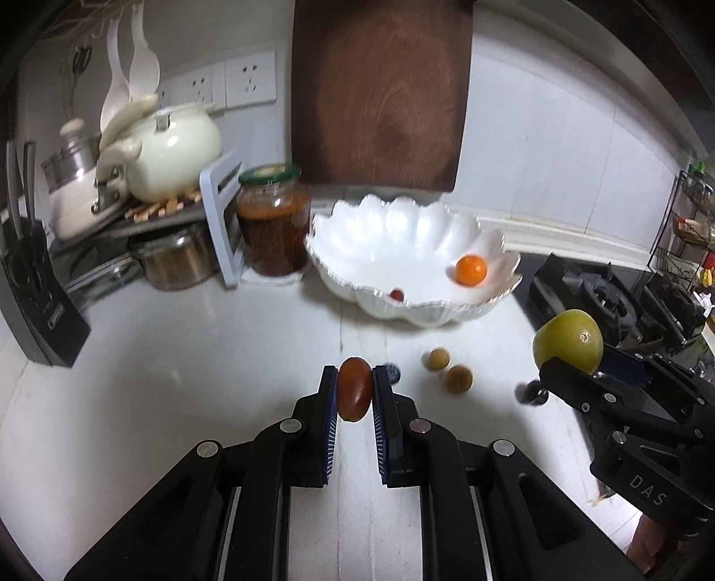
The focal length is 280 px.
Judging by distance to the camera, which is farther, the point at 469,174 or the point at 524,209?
the point at 524,209

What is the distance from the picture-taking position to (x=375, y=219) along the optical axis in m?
0.441

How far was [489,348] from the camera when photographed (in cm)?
29.0

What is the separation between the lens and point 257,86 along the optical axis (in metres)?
0.311

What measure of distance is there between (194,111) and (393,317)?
1.207 feet

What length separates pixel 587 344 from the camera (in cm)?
10.8

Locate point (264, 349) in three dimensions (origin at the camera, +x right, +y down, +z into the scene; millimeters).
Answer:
(-97, 50, 285)

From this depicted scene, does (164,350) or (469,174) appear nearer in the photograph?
(164,350)

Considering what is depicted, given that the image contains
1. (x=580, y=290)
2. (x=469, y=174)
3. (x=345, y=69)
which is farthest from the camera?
(x=469, y=174)

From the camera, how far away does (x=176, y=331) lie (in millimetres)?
298

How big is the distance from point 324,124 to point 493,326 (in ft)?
1.220

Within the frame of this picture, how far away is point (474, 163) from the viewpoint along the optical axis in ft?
1.348

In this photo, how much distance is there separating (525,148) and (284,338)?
1.714ft

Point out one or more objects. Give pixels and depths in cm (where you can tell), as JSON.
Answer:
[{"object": "green citrus", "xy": [568, 342], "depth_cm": 11.4}, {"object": "blueberry", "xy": [393, 371]}, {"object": "small red fruit", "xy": [396, 294]}, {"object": "counter", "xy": [179, 402], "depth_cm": 22.5}]

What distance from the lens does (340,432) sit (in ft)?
0.717

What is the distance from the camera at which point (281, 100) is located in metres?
0.337

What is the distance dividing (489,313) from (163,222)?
0.433 metres

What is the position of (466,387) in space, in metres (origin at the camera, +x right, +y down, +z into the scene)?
(0.108, 0.080, 0.238)
